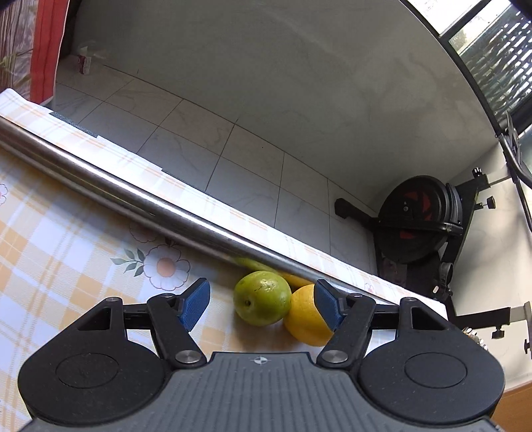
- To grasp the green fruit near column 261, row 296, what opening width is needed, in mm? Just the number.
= 47
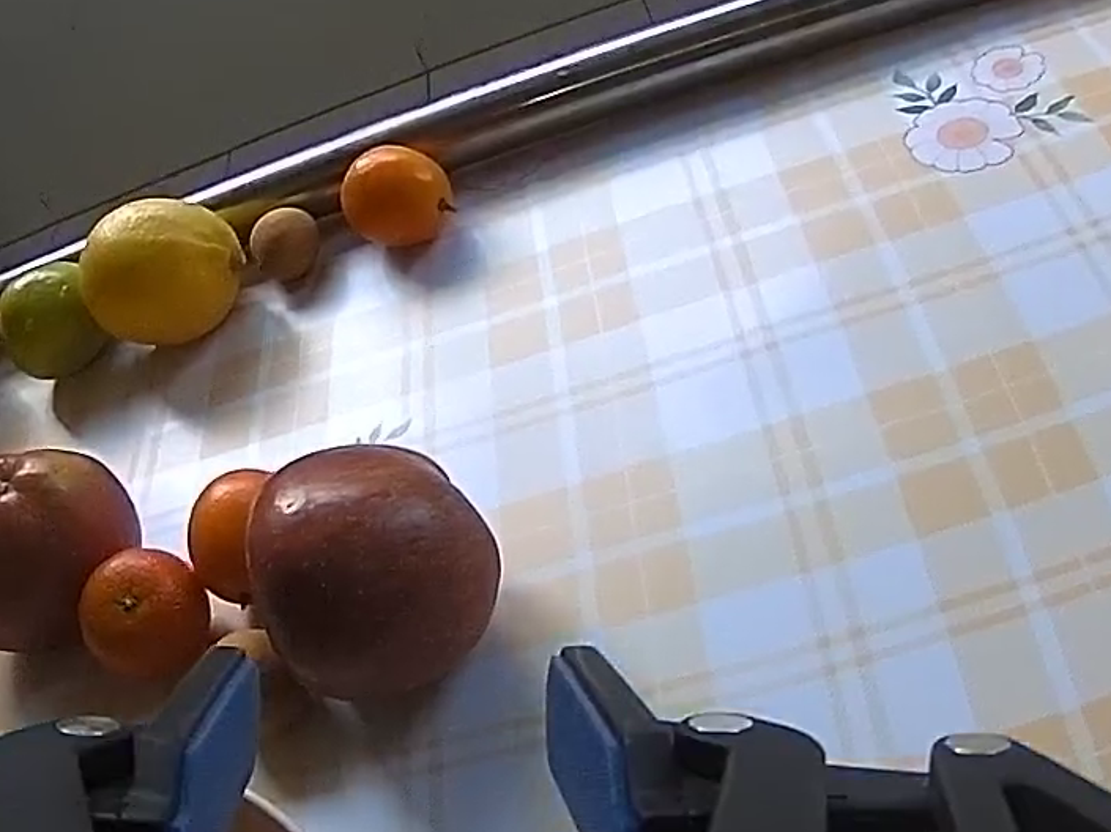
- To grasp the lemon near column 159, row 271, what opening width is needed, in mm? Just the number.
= 60
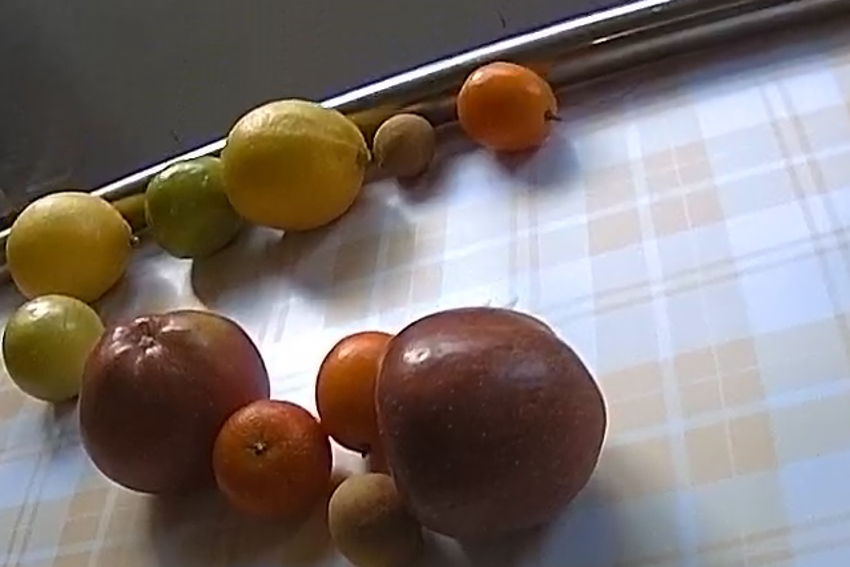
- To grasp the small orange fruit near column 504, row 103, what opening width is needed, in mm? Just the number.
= 39
